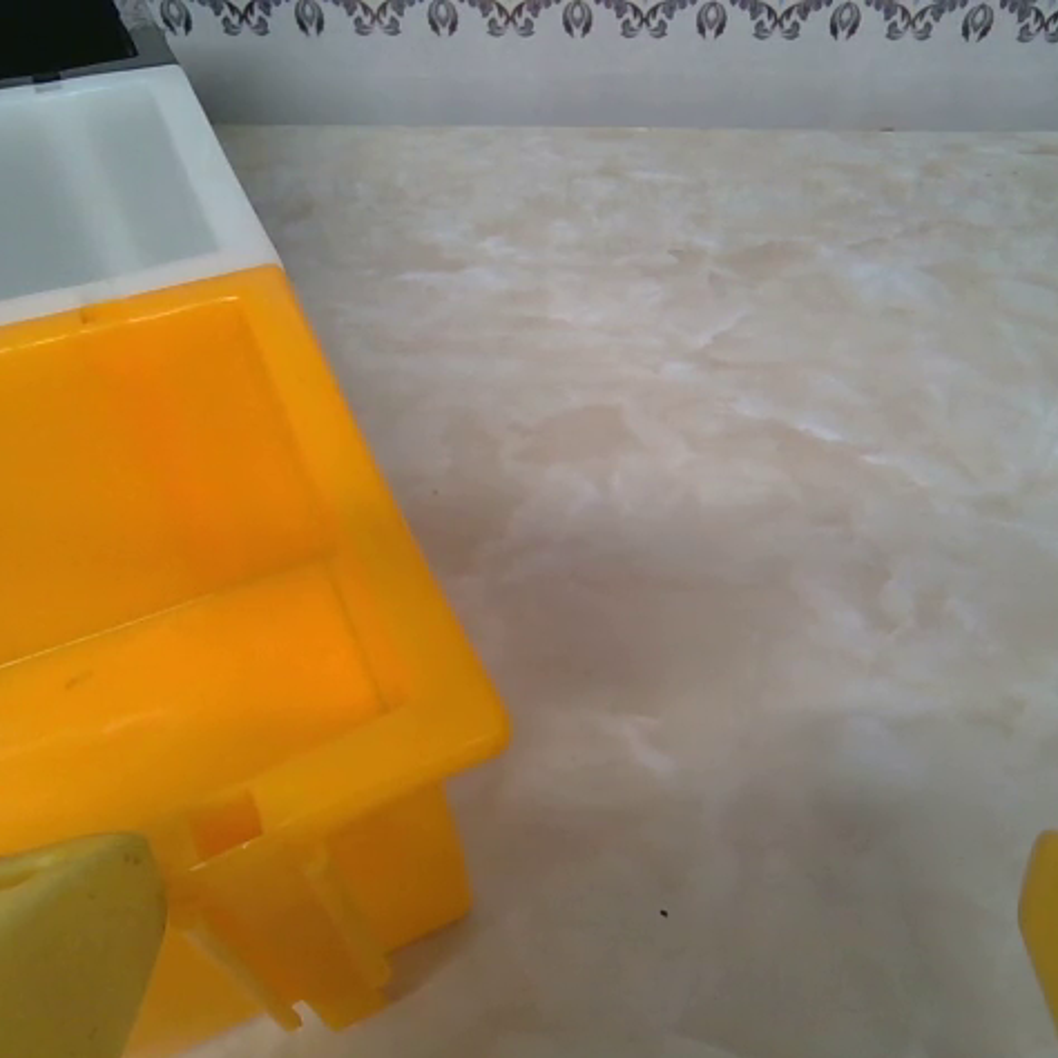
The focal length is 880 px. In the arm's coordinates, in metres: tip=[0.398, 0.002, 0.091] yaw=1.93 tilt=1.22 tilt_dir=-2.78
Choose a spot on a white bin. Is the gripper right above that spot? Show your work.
White bin: pixel (32, 213)
Where the gripper would land: below the picture
Gap right in the picture ≈ -0.159 m
Gap up in the picture ≈ 0.204 m
Picture right, in the arm's axes = (cos(yaw), sin(yaw)) = (cos(1.93), sin(1.93)) = (-0.352, 0.936)
Picture up, in the arm's axes = (-sin(yaw), cos(yaw)) = (-0.936, -0.352)
Move = gap right × picture right + gap up × picture up = -0.159 × (-0.352, 0.936) + 0.204 × (-0.936, -0.352) = (-0.135, -0.221) m
Goal = tip + move = (0.398, 0.002) + (-0.135, -0.221) = (0.263, -0.219) m
Distance to move = √((-0.135)² + (-0.221)²) = 0.259 m
Lined up (within 0.02 m)? 0.259 ≥ 0.02, so no
